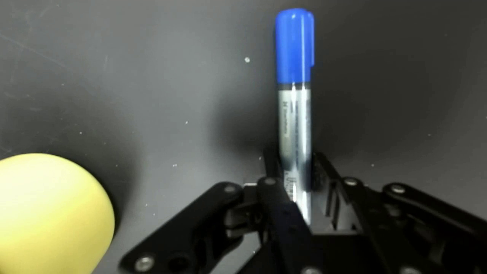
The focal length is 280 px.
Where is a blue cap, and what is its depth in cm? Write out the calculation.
Location: (295, 19)
Endpoints: (275, 46), (313, 45)
Size in pixels = sqrt((313 - 275)^2 + (46 - 45)^2) = 38 px
Actual size ≈ 1.9 cm
Depth = focal length * actual size / size in pixels = 280 * 1.9 / 38 = 14.0 cm
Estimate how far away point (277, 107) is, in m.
0.17
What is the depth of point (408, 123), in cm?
16.6
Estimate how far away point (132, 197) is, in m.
0.18
